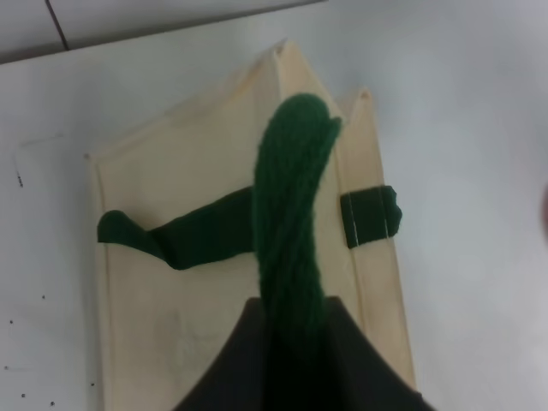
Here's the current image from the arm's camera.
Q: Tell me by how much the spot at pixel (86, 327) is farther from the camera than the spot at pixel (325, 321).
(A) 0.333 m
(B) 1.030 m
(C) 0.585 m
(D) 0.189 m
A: (A) 0.333 m
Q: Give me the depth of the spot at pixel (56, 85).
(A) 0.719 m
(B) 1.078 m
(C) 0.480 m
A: (C) 0.480 m
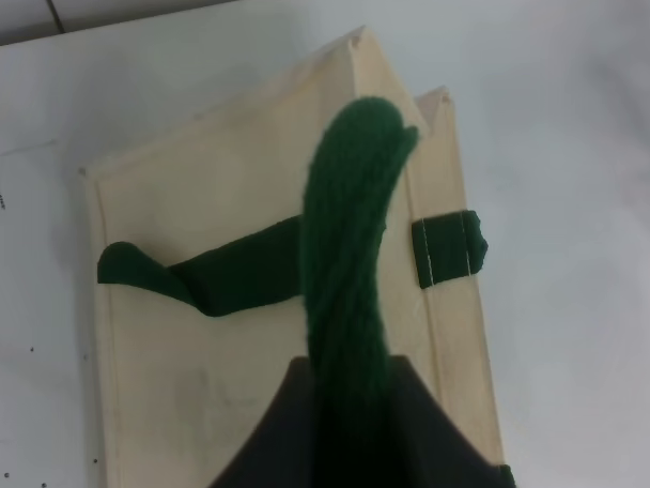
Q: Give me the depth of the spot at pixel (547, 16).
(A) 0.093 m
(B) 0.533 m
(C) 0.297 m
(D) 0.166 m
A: (B) 0.533 m
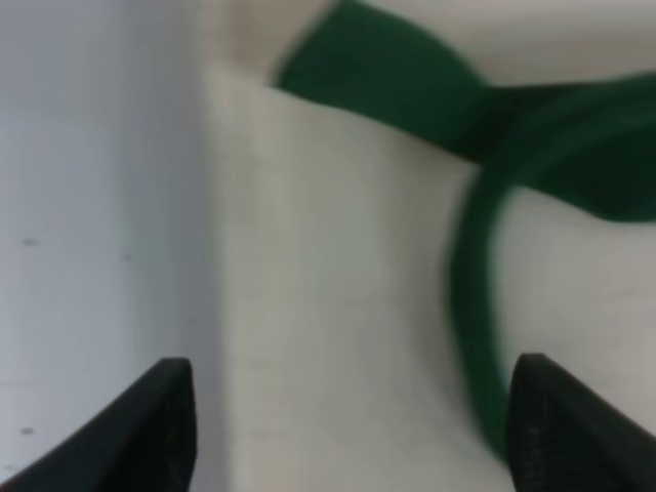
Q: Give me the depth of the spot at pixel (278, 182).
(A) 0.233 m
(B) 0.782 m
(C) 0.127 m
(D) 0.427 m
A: (A) 0.233 m
